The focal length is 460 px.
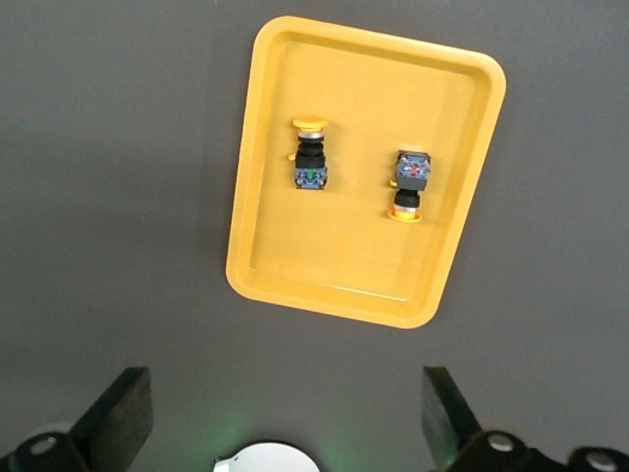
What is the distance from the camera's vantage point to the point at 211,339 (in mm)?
649

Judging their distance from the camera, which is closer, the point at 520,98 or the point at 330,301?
the point at 520,98

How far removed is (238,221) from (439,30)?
1.012 feet

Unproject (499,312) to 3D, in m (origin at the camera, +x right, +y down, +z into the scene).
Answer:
(0.238, 0.098, 0.601)

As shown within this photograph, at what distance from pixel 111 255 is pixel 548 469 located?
599mm

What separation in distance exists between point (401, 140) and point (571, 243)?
0.244m

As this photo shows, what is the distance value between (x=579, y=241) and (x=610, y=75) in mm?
192

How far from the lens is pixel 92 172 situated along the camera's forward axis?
1.867 ft

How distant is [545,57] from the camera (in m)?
0.484

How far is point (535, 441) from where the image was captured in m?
0.674

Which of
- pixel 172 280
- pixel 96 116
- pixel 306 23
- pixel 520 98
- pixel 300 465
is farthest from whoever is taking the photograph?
pixel 300 465

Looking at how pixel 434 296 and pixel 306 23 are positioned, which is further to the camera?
pixel 434 296

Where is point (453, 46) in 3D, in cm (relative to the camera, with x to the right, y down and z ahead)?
(14.8, -20.3, 48.6)

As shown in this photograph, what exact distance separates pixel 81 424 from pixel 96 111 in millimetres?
507

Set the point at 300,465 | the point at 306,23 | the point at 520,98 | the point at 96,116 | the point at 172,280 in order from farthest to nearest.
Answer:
the point at 300,465 → the point at 172,280 → the point at 96,116 → the point at 520,98 → the point at 306,23

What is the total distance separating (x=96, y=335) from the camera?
2.161 ft

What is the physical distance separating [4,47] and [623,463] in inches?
25.76

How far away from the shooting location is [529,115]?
50.7 cm

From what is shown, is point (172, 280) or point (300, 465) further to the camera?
point (300, 465)

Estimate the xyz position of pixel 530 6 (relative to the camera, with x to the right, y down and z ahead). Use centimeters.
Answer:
(22.2, -23.7, 46.7)

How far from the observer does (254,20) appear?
49.1cm

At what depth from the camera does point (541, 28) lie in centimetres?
47.4

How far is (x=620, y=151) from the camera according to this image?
1.690 feet
